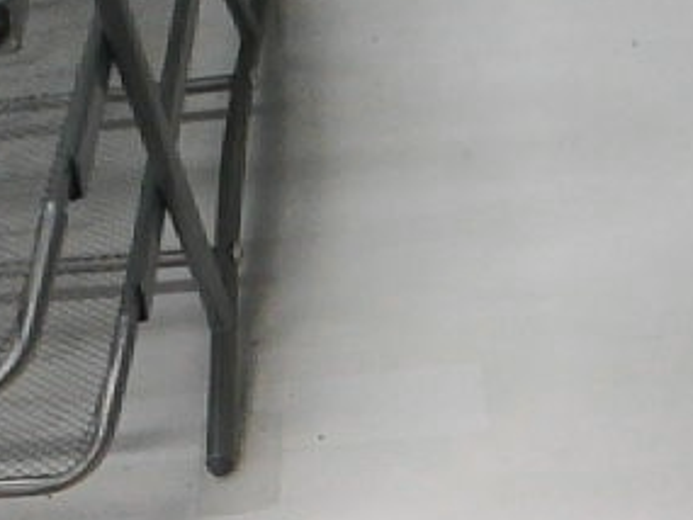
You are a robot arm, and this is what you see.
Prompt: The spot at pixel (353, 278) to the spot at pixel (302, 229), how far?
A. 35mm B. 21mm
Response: A. 35mm

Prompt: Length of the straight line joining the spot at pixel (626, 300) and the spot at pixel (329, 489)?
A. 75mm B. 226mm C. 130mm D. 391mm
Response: C. 130mm

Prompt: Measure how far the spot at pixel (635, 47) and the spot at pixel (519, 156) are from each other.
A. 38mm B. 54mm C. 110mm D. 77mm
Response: D. 77mm

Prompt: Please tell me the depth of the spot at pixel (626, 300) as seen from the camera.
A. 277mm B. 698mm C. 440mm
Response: C. 440mm

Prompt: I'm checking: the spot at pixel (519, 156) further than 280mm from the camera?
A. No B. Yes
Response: B. Yes

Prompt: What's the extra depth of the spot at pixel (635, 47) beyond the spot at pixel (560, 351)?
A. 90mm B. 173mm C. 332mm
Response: A. 90mm

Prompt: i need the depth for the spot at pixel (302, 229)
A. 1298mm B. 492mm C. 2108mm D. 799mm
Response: B. 492mm

